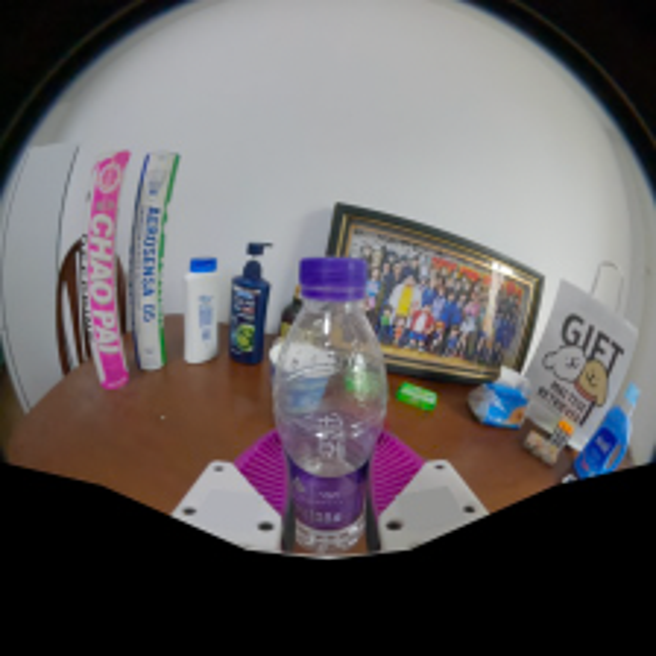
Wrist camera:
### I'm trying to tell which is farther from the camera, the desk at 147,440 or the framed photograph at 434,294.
the framed photograph

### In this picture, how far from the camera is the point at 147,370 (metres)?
around 0.38 metres

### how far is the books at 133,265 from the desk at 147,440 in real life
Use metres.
around 0.27 metres

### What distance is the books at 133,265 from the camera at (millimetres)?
around 312 millimetres

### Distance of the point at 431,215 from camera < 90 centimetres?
yes

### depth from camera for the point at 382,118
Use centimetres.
around 46 centimetres

